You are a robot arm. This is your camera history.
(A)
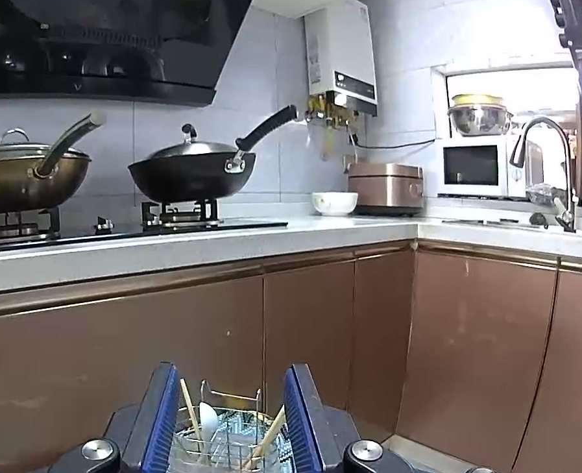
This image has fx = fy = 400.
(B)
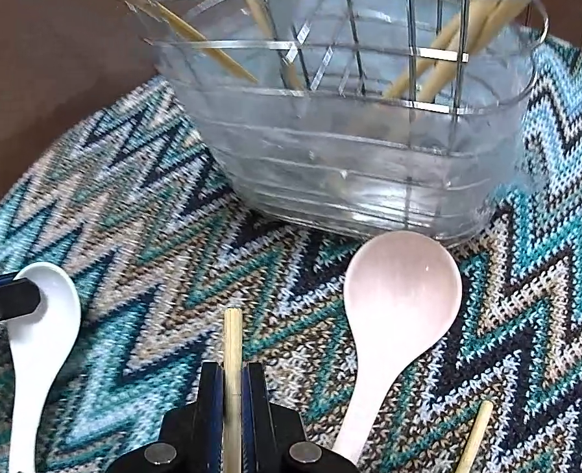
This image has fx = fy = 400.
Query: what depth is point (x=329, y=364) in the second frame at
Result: 6.4 inches
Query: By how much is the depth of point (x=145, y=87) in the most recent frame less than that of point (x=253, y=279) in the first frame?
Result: 17.9 inches
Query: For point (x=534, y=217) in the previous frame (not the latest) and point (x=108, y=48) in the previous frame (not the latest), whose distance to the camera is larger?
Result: point (x=534, y=217) in the previous frame (not the latest)
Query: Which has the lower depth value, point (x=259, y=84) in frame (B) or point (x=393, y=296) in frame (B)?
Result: point (x=259, y=84) in frame (B)
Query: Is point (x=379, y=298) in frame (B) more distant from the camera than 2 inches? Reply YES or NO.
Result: YES
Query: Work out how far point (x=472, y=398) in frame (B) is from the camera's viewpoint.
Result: 5.7 inches
